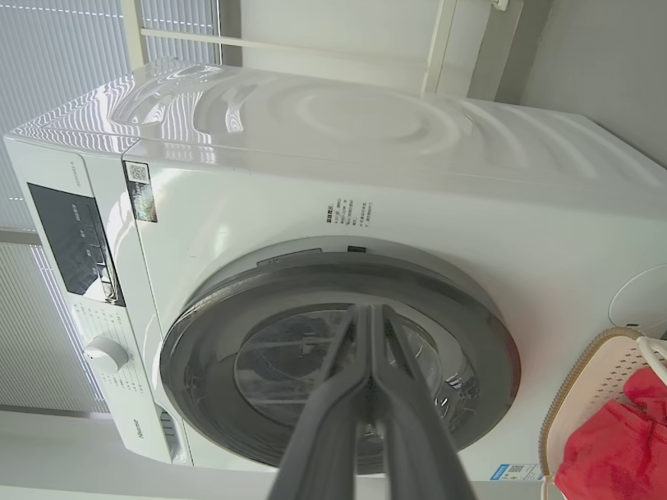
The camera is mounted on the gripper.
The spot at (508, 25) is it farther from camera than the door at (202, 366)? Yes
Length of the straight line joining the door at (202, 366) and the spot at (651, 203)? Tell me briefly. Around 57.8 centimeters.
Camera distance of the spot at (337, 252)? Answer in a sentence. It's roughly 44.5 centimeters from the lens.
What is the distance between the camera and the spot at (133, 283)? Answer in a sentence. That's 48.9 centimeters.
What's the depth of the spot at (170, 300) in this frame? Tell me briefly. Close to 49.0 centimeters.
Judging from the image, how far is the spot at (508, 25) from the spot at (628, 415)? Answer in a sentence. The distance is about 101.9 centimeters.
Is the spot at (201, 380) more than 20 centimeters from where the picture was taken? Yes
